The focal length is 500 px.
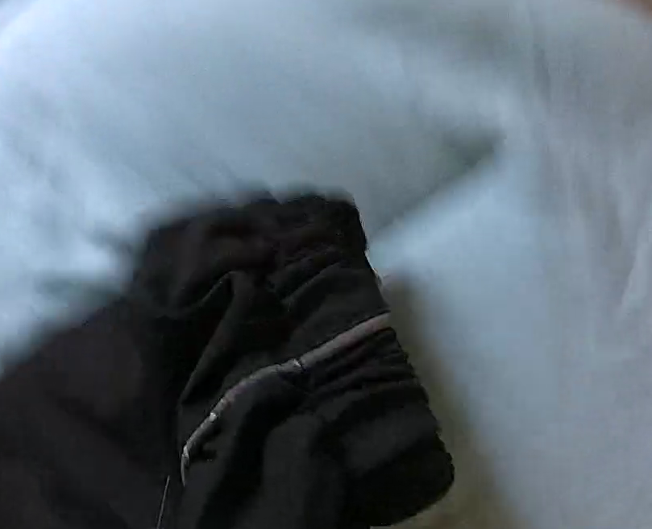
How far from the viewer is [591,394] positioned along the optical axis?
0.127 meters

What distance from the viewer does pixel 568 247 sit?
0.141m

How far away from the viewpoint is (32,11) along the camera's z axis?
9.09 inches

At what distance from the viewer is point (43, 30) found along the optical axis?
21.6 centimetres

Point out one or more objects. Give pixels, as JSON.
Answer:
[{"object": "black garment", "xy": [288, 411]}]

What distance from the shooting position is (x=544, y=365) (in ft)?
0.439

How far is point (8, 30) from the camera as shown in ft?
0.792

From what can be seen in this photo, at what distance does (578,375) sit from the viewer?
0.428 feet
